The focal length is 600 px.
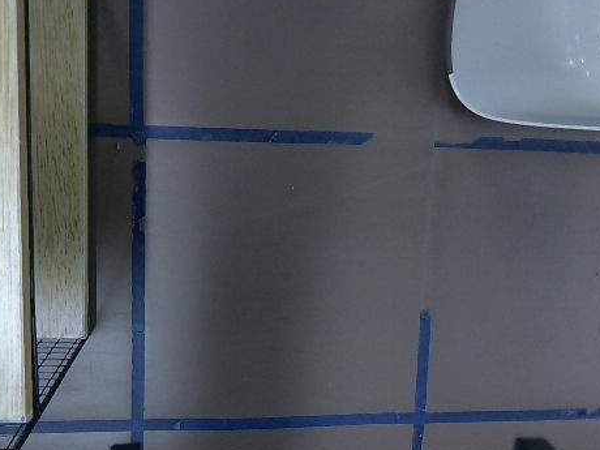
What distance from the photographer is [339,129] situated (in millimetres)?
482

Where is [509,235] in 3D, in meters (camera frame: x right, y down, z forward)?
(0.177, 0.009, 0.516)

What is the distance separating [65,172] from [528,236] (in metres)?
0.378

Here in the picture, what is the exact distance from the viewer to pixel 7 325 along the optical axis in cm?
30.5

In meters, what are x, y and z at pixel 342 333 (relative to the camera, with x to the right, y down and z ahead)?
(0.035, 0.091, 0.504)

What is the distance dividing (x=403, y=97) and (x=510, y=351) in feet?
0.784

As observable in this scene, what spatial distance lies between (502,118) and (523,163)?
5.5cm

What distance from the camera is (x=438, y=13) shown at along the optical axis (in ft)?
1.579

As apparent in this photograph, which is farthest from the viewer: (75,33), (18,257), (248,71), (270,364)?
(270,364)

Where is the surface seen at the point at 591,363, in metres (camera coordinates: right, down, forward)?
(0.259, 0.123, 0.544)

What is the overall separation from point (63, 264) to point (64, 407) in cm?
12.1

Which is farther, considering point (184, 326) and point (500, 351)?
point (500, 351)

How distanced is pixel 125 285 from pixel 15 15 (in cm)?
23.6

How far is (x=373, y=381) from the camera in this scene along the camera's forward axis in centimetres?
51.4

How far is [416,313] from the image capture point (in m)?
0.512

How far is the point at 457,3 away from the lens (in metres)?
0.461

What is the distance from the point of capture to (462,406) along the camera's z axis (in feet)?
1.739

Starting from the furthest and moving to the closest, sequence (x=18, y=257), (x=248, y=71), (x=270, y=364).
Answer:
(x=270, y=364), (x=248, y=71), (x=18, y=257)

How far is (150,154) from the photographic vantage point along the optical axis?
1.511 ft

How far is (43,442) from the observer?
18.81 inches

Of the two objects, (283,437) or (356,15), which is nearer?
(356,15)

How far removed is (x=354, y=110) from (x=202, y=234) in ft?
0.508

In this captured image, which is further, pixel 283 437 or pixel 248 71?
pixel 283 437
